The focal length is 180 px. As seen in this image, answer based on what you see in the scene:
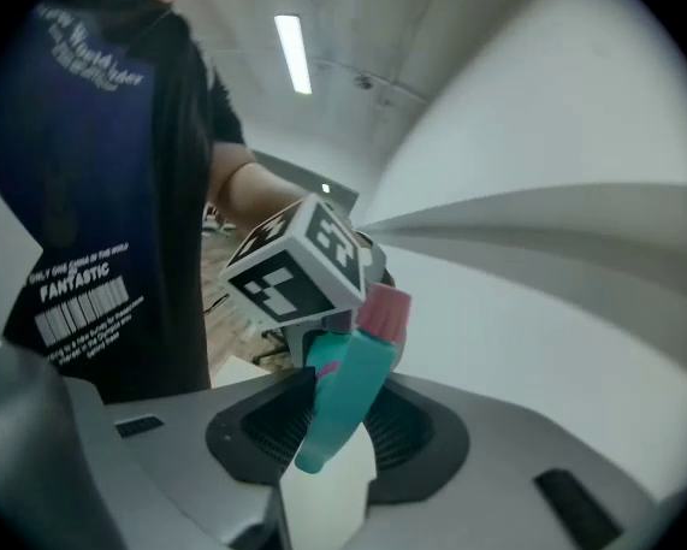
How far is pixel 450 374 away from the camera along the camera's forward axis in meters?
0.426

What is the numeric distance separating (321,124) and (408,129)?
1.632 meters

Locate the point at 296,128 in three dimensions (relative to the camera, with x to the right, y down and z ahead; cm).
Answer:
(-81.0, -261.7, 268.0)

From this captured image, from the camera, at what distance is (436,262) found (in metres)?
0.750

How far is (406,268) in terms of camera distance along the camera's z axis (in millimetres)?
1008

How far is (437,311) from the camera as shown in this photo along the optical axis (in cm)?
61.4

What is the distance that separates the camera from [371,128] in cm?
266.8

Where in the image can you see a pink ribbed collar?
(386, 313)

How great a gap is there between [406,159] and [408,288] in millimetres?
1212

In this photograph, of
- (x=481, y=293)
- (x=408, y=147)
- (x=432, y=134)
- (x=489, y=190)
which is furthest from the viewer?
(x=408, y=147)

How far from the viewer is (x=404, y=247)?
3.775 feet

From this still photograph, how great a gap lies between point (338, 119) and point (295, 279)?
3713 mm

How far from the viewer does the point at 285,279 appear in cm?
10.8

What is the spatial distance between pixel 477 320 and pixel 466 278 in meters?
0.163

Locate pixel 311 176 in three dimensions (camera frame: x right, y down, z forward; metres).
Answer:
(-0.627, -1.945, 3.305)

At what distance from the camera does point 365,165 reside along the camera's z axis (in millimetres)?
2849

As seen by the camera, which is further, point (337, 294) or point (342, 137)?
point (342, 137)

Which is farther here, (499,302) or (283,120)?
(283,120)
